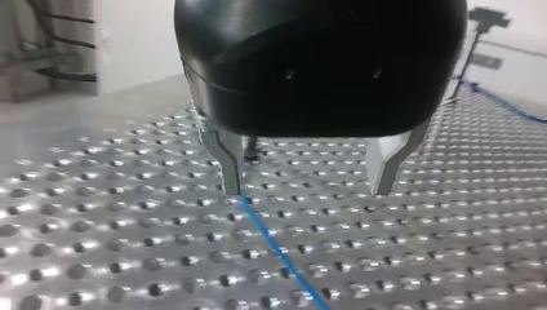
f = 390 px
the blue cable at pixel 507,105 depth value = 54.7cm
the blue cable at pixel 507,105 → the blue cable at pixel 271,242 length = 49.4cm
